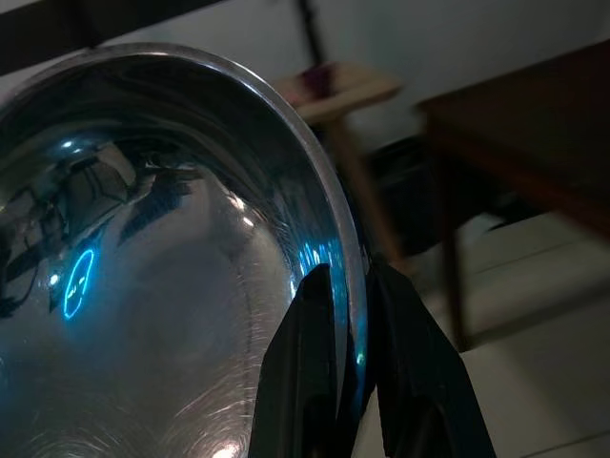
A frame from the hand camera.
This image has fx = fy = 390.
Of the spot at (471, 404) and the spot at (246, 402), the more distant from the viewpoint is the spot at (246, 402).
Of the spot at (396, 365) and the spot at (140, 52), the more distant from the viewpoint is the spot at (140, 52).
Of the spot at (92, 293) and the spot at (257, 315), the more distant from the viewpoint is the spot at (92, 293).
